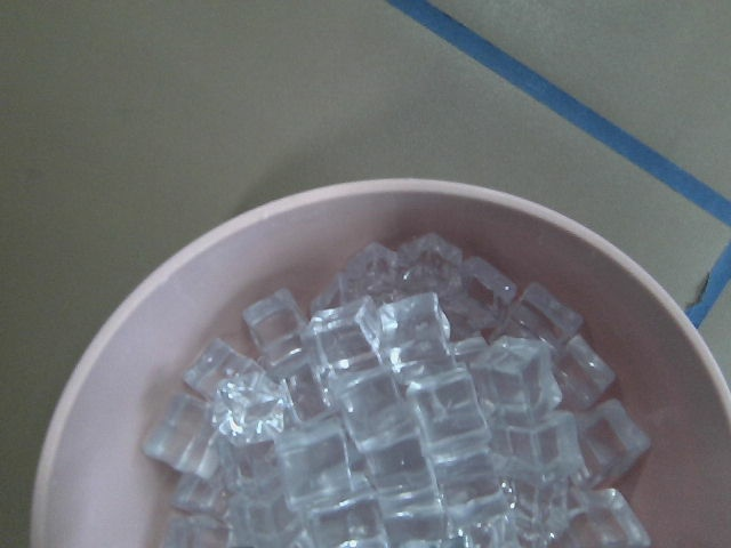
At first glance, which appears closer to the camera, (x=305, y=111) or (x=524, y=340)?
(x=524, y=340)

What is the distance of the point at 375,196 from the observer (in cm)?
14.5

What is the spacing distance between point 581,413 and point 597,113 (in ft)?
0.444

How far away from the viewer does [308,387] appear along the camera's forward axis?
0.188 m

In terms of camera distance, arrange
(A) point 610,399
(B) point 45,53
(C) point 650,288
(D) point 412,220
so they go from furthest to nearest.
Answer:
(B) point 45,53, (A) point 610,399, (D) point 412,220, (C) point 650,288

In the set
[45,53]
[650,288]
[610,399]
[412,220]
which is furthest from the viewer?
[45,53]

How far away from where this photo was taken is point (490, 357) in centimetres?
18.7

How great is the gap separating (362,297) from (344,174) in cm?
6.8

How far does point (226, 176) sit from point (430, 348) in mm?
120

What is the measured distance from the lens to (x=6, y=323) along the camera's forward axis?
0.235 metres

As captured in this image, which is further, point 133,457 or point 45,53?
point 45,53

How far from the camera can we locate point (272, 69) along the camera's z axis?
0.234 meters

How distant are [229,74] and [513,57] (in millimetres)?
127

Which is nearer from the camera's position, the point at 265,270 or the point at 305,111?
the point at 265,270

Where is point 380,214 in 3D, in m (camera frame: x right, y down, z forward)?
(0.004, -0.018, 0.162)

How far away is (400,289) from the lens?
7.66 inches

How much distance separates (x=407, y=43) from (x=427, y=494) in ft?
0.613

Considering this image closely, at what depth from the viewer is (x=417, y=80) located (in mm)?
236

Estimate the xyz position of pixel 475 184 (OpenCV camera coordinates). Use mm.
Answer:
(49, -40, 238)

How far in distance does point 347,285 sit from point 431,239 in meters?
0.037

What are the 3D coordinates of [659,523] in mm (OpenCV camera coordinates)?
(101, 87, 181)

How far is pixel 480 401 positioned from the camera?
7.31 inches

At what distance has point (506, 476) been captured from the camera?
7.29 inches
